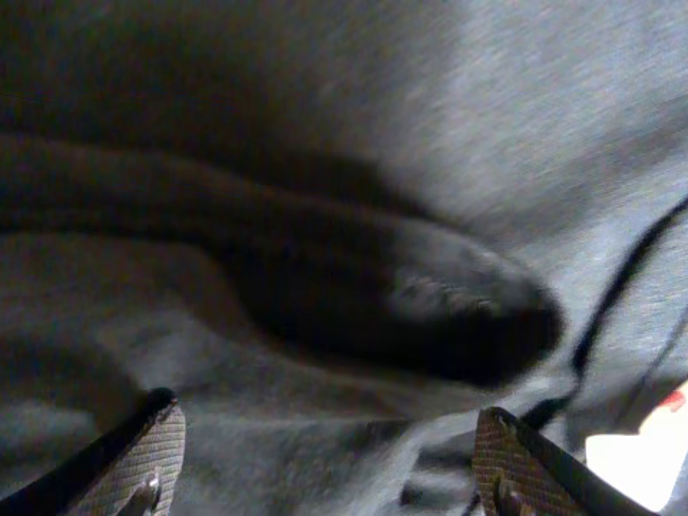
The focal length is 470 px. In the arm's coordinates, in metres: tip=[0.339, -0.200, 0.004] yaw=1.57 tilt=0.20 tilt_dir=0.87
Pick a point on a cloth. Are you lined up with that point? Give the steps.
Cloth: at (281, 208)
Spot straight below the gripper: (325, 407)
Error right in the picture ≈ -0.006 m
Error up in the picture ≈ 0.044 m
Picture right, in the arm's axes = (cos(yaw), sin(yaw)) = (cos(1.57), sin(1.57)) = (0.001, 1.000)
Picture up, in the arm's axes = (-sin(yaw), cos(yaw)) = (-1.000, 0.001)
Move = error right · picture right + error up · picture up = -0.006 · (0.001, 1.000) + 0.044 · (-1.000, 0.001) = (-0.044, -0.006) m
Goal = tip + move = (0.339, -0.200) + (-0.044, -0.006) = (0.295, -0.206) m
Length of the move = √((-0.044)² + (-0.006)²) = 0.044 m
Lined up (within 0.02 m)? 0.044 ≥ 0.02, so no
